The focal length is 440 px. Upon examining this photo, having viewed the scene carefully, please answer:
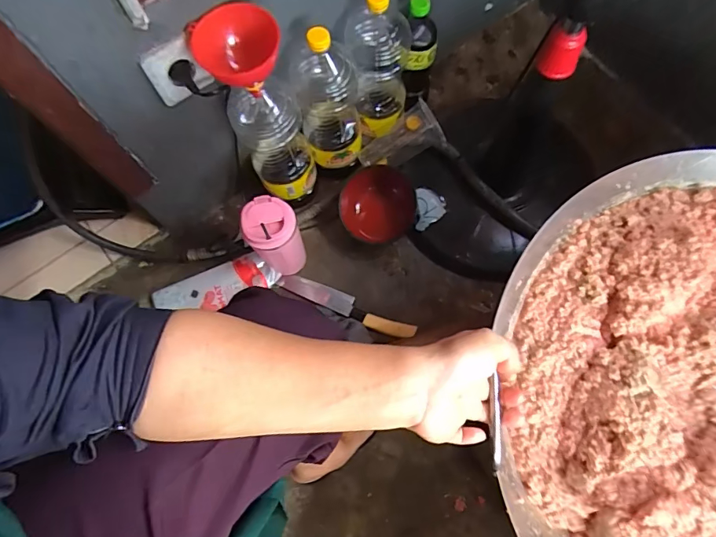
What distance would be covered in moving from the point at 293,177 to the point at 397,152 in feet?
0.677

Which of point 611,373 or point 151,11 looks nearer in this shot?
point 611,373

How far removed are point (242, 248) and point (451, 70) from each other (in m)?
0.599

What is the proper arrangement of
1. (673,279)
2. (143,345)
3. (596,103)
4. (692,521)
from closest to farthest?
(143,345) → (692,521) → (673,279) → (596,103)

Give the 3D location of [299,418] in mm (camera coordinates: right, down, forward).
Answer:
(-39, 102, 294)

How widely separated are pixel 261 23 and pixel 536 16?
2.367 ft

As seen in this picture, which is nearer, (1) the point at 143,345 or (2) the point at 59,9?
(1) the point at 143,345

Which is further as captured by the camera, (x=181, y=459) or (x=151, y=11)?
(x=151, y=11)

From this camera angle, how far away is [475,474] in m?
0.700

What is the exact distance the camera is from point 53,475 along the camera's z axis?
0.301m

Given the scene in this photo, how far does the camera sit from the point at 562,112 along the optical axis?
3.049ft

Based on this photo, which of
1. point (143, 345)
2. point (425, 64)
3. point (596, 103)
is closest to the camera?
point (143, 345)

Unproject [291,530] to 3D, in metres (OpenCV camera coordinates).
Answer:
(-0.108, 0.429, 0.698)

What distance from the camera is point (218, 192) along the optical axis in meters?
0.853

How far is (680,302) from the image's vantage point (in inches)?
19.30

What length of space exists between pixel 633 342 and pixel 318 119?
62.5 centimetres

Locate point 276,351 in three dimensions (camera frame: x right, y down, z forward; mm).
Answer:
(-55, 57, 295)

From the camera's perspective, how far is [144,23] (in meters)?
0.531

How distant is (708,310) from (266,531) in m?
0.625

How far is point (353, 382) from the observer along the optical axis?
11.43 inches

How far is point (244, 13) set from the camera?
0.574 meters

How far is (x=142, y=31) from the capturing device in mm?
540

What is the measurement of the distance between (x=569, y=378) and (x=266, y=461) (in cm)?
34.1
